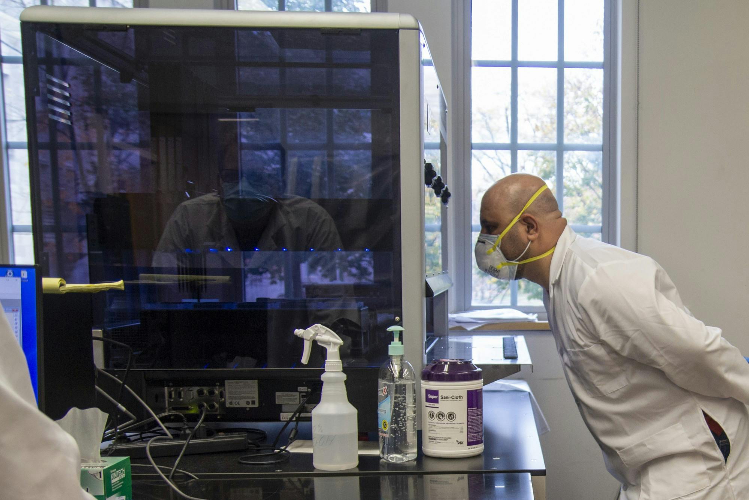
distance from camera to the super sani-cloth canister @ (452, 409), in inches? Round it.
From the viewpoint of this photo, the super sani-cloth canister @ (452, 409) is 64in away.
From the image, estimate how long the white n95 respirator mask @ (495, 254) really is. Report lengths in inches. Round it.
The real-world length of the white n95 respirator mask @ (495, 254) comes to approximately 11in.
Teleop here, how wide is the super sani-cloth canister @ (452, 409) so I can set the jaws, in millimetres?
The super sani-cloth canister @ (452, 409) is approximately 119mm in width.
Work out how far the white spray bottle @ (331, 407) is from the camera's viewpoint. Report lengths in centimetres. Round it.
In this image, the depth of the white spray bottle @ (331, 407) is roughly 161cm.
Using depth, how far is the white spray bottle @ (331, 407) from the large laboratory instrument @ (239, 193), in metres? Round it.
distance from the white spray bottle @ (331, 407) to the large laboratory instrument @ (239, 193) is roughly 0.56m
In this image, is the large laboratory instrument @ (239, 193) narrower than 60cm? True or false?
false
